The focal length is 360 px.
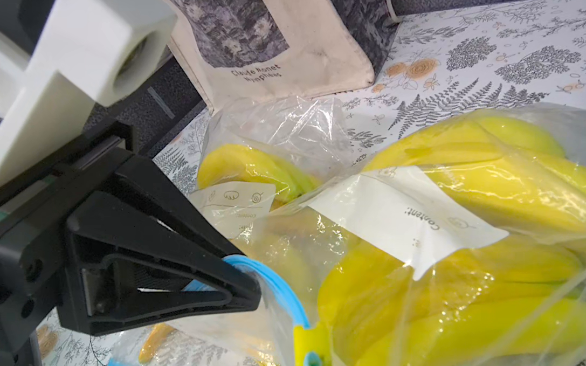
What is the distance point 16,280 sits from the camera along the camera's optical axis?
0.127 metres

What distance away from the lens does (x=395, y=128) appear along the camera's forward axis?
423mm

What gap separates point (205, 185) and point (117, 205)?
24.4 centimetres

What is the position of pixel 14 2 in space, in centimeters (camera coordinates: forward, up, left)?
(11.5, 4.8, 8.0)

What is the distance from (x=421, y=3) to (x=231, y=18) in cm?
32.3

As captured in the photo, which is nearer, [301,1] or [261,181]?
[261,181]

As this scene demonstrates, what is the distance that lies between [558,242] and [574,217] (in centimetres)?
1.4

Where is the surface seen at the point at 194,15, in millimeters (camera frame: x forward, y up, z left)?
(510, 205, 129)

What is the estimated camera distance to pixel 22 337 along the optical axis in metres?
0.142

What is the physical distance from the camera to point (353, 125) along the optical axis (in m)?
0.468

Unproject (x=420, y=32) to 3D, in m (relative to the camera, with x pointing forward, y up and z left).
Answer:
(0.543, 0.204, -0.190)

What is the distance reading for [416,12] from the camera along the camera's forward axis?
24.88 inches

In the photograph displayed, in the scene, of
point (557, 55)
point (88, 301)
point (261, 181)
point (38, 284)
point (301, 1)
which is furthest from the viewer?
point (301, 1)

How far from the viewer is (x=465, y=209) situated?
169 mm

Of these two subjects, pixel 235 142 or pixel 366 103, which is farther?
pixel 366 103

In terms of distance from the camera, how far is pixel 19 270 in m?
0.125

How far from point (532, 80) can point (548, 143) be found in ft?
0.703

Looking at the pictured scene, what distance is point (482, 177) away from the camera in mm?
183

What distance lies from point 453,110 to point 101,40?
1.193ft

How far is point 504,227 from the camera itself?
16.3 cm

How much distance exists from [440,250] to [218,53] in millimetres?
496

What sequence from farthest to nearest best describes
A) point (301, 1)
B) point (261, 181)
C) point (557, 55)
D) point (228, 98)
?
point (228, 98), point (301, 1), point (557, 55), point (261, 181)
